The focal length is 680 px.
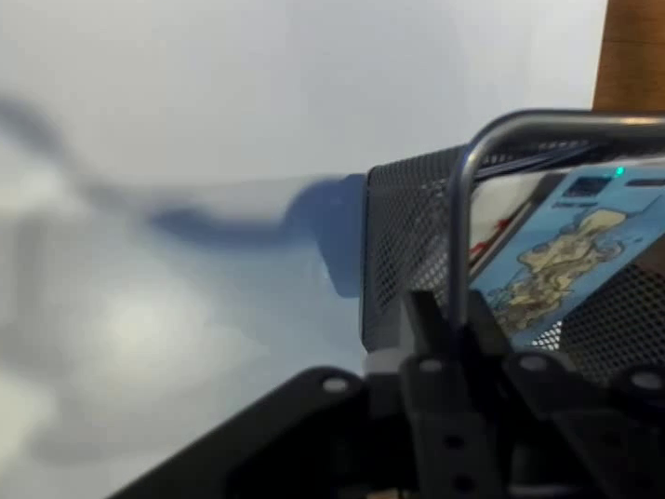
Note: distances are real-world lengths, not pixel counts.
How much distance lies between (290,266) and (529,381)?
159 mm

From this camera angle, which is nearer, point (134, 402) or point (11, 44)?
point (11, 44)

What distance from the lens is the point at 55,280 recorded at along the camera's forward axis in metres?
0.24

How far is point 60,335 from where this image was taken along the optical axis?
0.816 ft

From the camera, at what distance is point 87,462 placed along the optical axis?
265 millimetres

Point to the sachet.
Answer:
(570,248)

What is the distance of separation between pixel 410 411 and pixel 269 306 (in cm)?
17.0

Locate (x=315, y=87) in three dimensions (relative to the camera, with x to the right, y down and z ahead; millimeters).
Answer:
(-6, -61, 257)

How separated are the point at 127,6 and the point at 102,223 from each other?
7.5cm

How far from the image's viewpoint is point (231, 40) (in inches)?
9.52

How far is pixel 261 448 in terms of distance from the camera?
0.335 ft

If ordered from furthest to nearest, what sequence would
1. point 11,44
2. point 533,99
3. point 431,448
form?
point 533,99
point 11,44
point 431,448

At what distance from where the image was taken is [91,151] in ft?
0.77

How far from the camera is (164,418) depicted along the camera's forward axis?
0.27m

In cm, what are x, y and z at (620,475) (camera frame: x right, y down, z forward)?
(3.8, 3.0, 9.1)

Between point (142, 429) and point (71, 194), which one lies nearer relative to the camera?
point (71, 194)

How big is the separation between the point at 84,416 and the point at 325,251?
113 mm

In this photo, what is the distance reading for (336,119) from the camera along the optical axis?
26.3 cm
